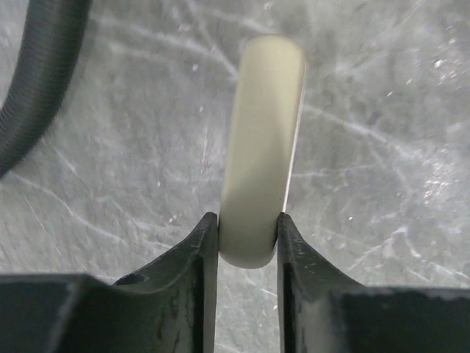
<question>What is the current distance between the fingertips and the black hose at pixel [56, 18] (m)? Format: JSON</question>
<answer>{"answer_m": 0.138}</answer>
